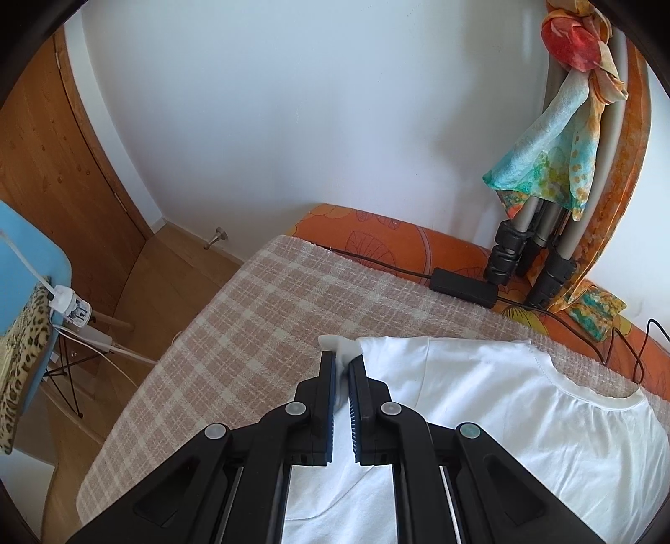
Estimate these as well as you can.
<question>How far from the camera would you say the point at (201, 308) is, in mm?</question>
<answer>Around 762 mm</answer>
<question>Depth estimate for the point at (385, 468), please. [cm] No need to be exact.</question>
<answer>Around 15 cm</answer>
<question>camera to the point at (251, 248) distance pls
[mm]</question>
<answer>Around 691 mm</answer>
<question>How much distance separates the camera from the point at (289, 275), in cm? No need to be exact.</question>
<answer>Around 28 cm</answer>
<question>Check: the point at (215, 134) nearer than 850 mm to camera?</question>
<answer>Yes</answer>
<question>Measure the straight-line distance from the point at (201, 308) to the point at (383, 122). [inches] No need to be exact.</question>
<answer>Around 30 in</answer>
